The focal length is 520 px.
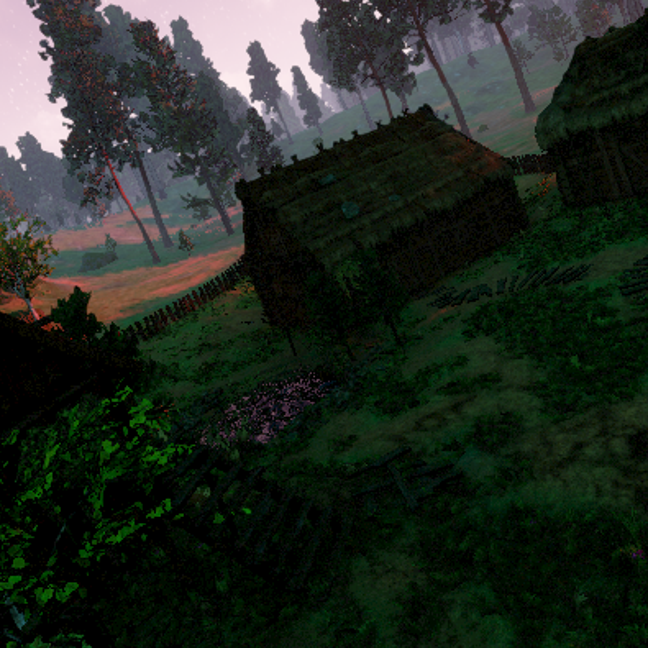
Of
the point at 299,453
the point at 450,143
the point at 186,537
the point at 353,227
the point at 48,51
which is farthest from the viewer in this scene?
the point at 48,51

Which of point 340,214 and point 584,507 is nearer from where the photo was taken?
point 584,507

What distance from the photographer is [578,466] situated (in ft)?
30.0

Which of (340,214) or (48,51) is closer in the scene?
(340,214)

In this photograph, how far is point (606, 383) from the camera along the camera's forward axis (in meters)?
10.9

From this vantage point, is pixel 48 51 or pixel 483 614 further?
pixel 48 51

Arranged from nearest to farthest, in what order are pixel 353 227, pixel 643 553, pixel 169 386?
pixel 643 553 < pixel 353 227 < pixel 169 386

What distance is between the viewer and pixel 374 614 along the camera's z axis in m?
7.65

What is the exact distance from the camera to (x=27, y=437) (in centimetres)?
954

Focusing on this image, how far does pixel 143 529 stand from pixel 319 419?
582 centimetres

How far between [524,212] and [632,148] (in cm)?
638

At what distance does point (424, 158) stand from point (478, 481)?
67.8ft

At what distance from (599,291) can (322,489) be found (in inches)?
379

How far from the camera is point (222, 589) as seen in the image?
865 centimetres

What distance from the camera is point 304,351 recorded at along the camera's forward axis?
78.4ft

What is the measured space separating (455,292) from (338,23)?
6214cm

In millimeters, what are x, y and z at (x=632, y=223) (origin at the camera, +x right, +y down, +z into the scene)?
(10535, -3604, 19316)

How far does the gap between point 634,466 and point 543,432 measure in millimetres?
1779

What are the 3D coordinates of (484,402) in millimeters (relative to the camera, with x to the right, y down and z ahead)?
(3362, 1611, 12024)

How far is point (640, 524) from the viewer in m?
7.05

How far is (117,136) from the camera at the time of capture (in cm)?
6661

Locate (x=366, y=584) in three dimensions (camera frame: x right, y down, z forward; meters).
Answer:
(0.54, 3.70, 8.13)

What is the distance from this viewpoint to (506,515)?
831 centimetres
